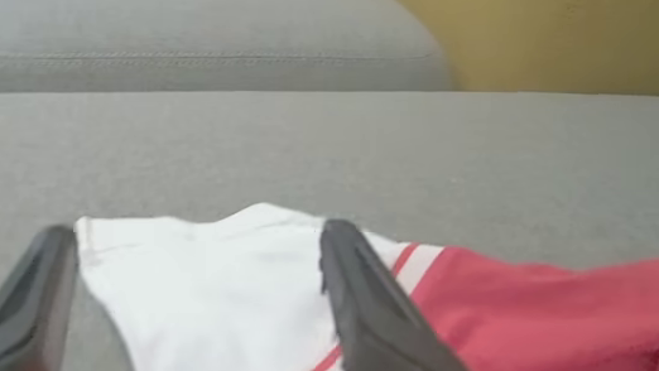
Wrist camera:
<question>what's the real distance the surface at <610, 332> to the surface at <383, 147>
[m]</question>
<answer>0.170</answer>
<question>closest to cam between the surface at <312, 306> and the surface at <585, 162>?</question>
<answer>surface at <312, 306></answer>
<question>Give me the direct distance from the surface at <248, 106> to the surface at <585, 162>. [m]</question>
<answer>0.217</answer>
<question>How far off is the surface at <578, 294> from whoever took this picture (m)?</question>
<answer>0.283</answer>
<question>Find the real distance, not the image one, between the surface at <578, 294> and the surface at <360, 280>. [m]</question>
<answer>0.215</answer>
